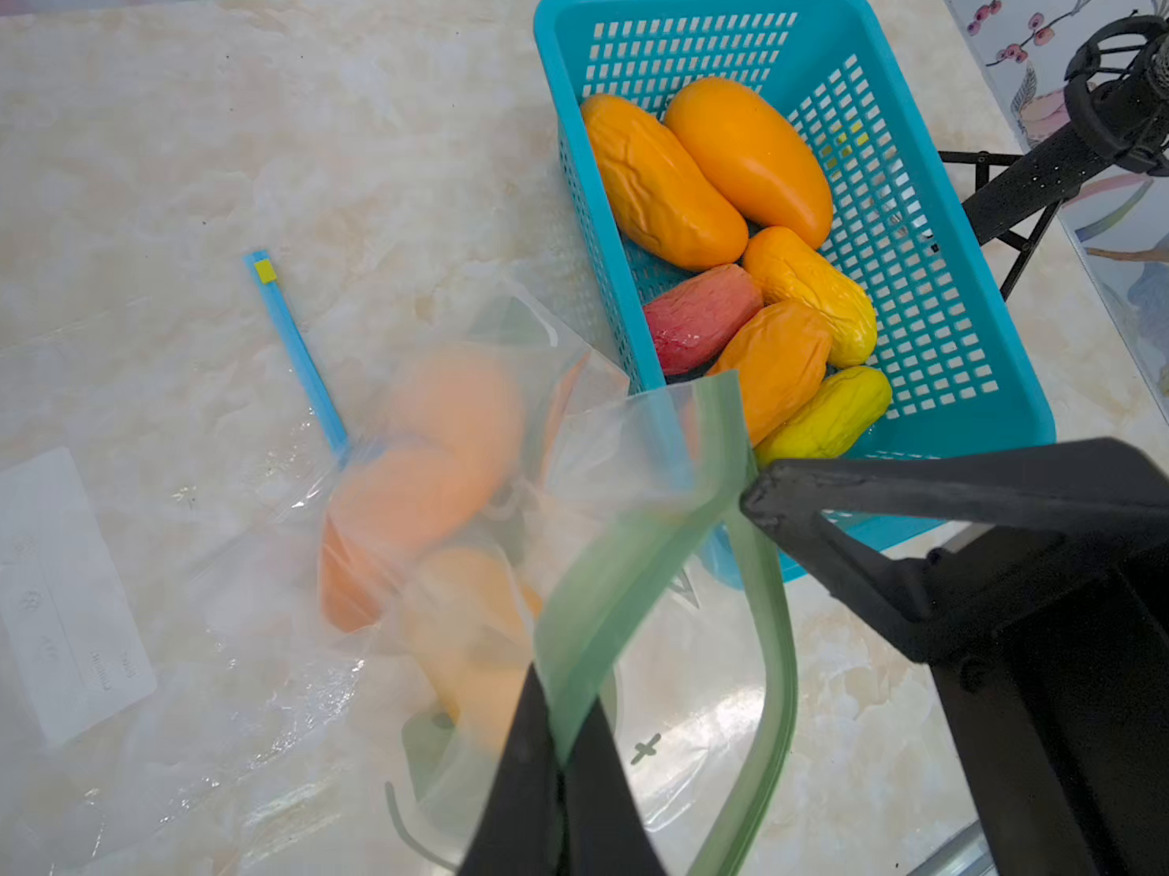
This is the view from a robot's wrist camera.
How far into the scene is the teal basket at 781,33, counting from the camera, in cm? around 40.0 cm
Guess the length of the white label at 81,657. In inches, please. around 5.4 in
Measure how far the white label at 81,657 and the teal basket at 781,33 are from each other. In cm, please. around 58.0 cm
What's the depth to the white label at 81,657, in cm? around 27.9 cm
